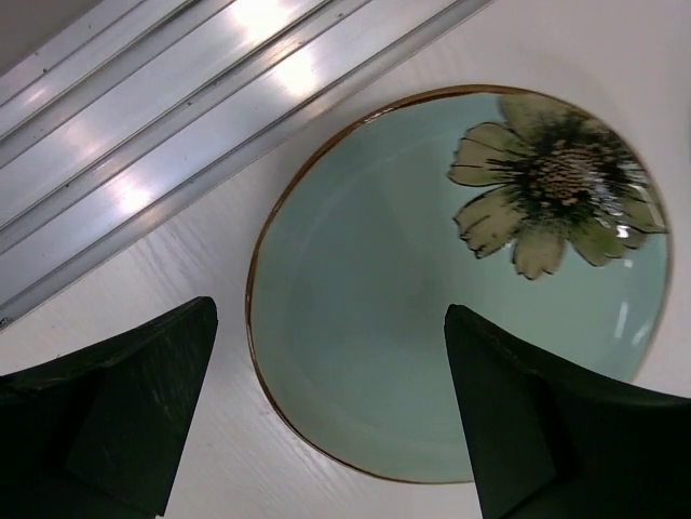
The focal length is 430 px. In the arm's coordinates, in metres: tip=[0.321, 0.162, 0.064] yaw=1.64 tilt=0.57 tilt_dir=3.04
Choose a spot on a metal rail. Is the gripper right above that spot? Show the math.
Metal rail: pixel (162, 141)
Where the gripper would land: (322, 269)
Error right in the picture ≈ -0.065 m
Error up in the picture ≈ 0.056 m
Picture right, in the arm's axes = (cos(yaw), sin(yaw)) = (cos(1.64), sin(1.64)) = (-0.069, 0.998)
Picture up, in the arm's axes = (-sin(yaw), cos(yaw)) = (-0.998, -0.069)
Move = error right * picture right + error up * picture up = -0.065 * (-0.069, 0.998) + 0.056 * (-0.998, -0.069) = (-0.051, -0.069) m
New position = tip + move = (0.321, 0.162) + (-0.051, -0.069) = (0.270, 0.093) m
Distance to move = sqrt((-0.051)^2 + (-0.069)^2) = 0.086 m
Lined up (within 0.02 m)? 0.086 >= 0.02, so no
